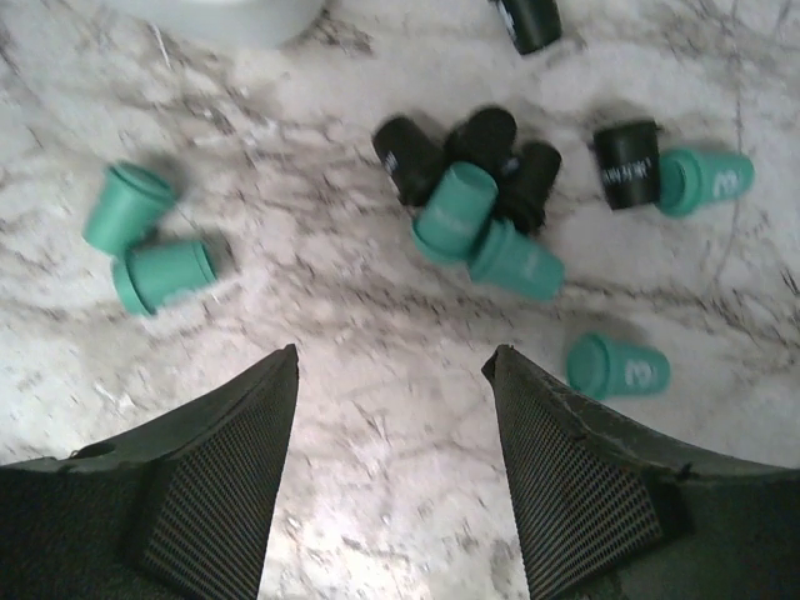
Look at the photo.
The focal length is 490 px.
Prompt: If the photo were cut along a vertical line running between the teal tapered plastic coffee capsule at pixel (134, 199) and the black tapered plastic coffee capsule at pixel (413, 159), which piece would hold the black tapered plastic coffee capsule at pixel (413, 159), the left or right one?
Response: right

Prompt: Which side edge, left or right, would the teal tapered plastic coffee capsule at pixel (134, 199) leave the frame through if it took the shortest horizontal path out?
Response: left

